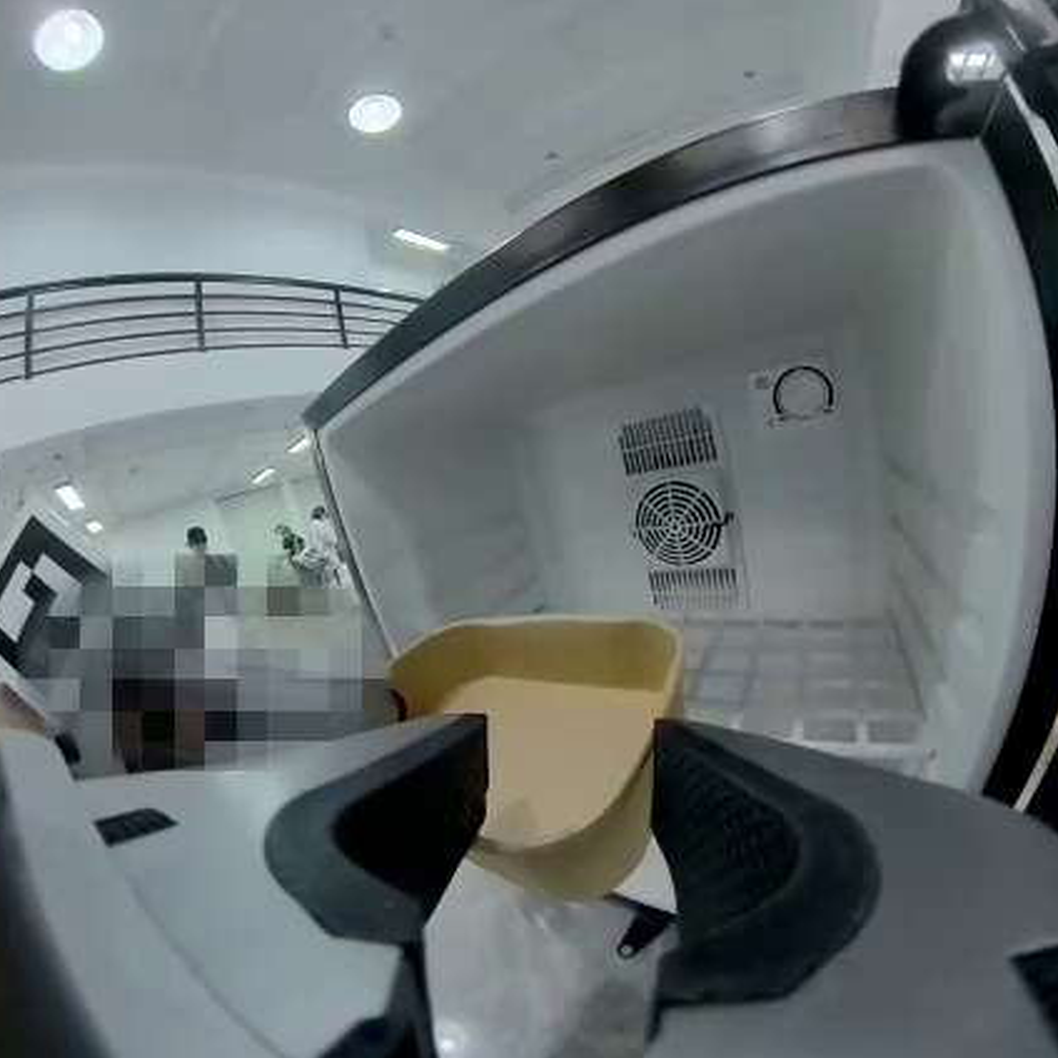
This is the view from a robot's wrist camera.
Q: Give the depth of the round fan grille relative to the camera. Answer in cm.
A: about 32.6 cm
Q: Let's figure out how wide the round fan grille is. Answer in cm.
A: about 8.2 cm
